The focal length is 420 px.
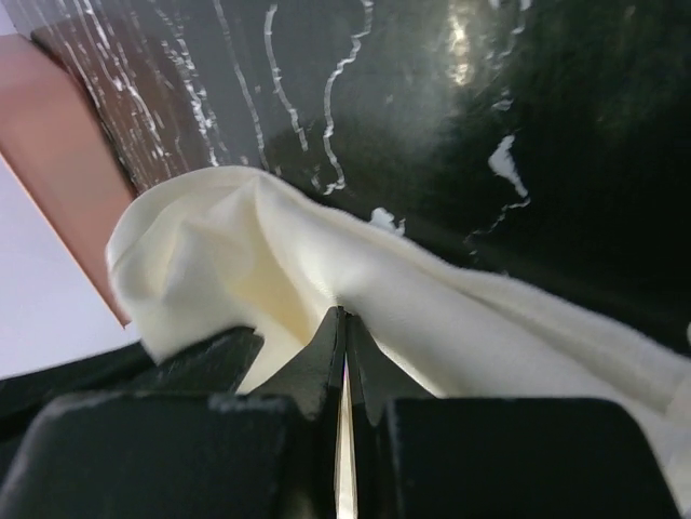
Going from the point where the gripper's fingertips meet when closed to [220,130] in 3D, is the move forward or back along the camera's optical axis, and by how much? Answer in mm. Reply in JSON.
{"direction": "forward", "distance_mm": 30}

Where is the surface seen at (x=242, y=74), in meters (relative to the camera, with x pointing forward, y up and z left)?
(0.140, 0.063, 0.036)

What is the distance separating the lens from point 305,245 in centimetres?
14.1

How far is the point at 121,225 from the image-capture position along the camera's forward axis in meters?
0.146

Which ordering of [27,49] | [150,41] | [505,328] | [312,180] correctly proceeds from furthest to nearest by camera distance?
[27,49], [150,41], [312,180], [505,328]

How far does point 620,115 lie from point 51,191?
459 mm

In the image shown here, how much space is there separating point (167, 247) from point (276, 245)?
37mm

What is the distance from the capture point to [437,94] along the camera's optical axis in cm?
8.4

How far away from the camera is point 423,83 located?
8.5 centimetres

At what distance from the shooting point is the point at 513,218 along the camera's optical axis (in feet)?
0.280

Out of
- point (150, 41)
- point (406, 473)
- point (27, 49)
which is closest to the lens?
point (406, 473)

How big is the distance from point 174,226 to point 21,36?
48.9 centimetres

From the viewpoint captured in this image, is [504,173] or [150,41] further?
[150,41]

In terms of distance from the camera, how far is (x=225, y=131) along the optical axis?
0.177 m

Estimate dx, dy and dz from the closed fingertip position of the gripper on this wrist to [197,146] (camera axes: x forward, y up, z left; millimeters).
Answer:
(65, 79, 76)

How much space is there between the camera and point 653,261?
0.068 m

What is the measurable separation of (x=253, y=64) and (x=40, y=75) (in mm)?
360

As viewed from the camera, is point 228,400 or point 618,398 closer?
point 228,400

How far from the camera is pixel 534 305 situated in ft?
0.293

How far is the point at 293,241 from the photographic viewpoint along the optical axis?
0.476 ft

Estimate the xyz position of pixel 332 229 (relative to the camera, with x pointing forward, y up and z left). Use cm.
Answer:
(13.5, 1.1, 0.6)

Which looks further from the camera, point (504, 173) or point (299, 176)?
point (299, 176)

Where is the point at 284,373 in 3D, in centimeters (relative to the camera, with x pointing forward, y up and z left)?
(8.9, -2.3, 1.4)

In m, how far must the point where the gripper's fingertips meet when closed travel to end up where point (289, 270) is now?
0.027

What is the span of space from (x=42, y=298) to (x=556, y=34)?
2.805 feet

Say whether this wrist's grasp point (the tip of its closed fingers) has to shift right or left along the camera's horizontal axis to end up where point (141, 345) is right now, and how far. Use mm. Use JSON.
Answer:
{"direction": "left", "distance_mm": 67}

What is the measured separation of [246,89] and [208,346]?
8.8cm
